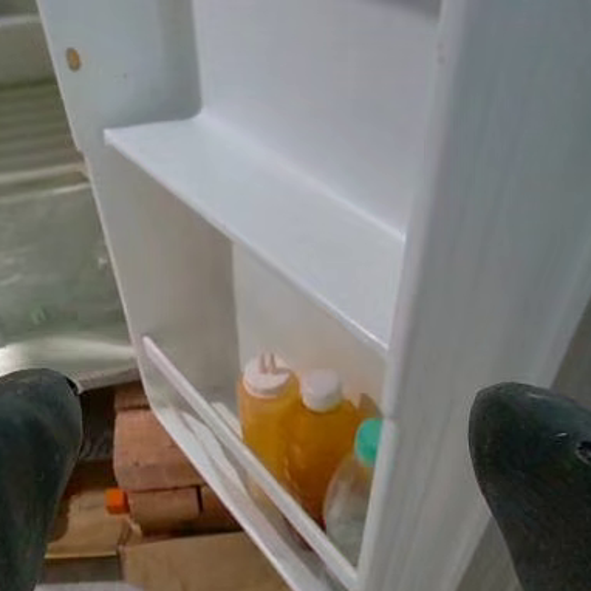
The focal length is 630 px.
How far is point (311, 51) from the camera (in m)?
0.33
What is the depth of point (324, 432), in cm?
47.3
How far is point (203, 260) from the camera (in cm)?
56.4
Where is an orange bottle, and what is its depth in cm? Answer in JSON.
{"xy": [266, 387], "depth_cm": 49.9}
